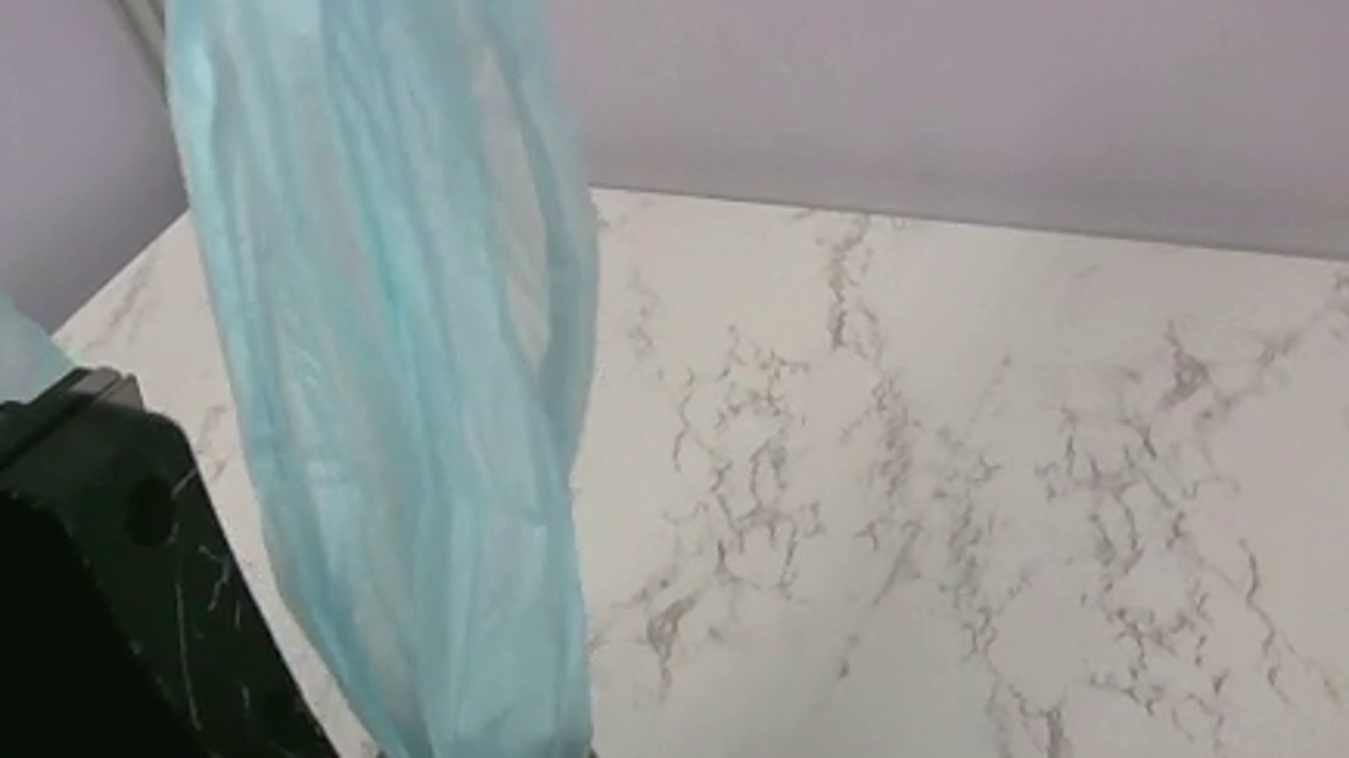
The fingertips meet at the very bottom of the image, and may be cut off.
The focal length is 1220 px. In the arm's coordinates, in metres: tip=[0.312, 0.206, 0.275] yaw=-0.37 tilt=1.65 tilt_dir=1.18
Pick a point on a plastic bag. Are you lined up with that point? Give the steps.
Plastic bag: at (380, 159)
Where the gripper would land if lowered vertically: (488, 722)
Offset right in the picture ≈ 0.014 m (measured in the arm's xy plane; from this camera angle, the point appears left of the landing spot)
Offset up in the picture ≈ 0.001 m
Picture right, in the arm's axes = (cos(yaw), sin(yaw)) = (cos(-0.37), sin(-0.37)) = (0.932, -0.362)
Picture up, in the arm's axes = (-sin(yaw), cos(yaw)) = (0.362, 0.932)
Move = offset right × picture right + offset up × picture up = 0.014 × (0.932, -0.362) + 0.001 × (0.362, 0.932) = (0.013, -0.004) m
New position = tip + move = (0.312, 0.206) + (0.013, -0.004) = (0.325, 0.202) m
Distance to move = √(0.013² + (-0.004)²) = 0.014 m
Lined up (within 0.02 m)? 0.014 < 0.02, so yes
